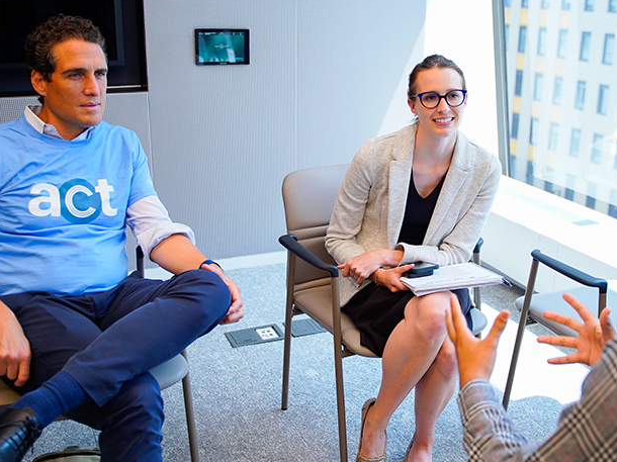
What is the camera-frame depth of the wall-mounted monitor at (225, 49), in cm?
365.0
